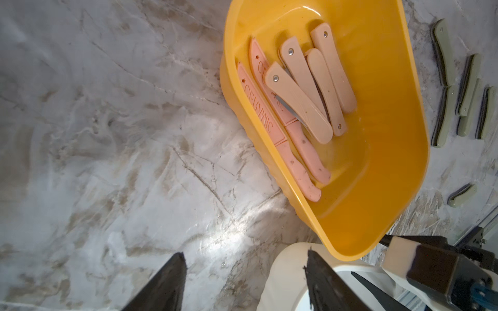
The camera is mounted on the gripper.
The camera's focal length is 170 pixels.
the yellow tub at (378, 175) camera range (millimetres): 228
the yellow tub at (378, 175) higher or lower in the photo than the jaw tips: higher
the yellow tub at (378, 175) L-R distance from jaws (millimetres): right 173
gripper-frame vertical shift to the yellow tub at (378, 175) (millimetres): down 30
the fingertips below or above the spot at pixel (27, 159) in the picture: below
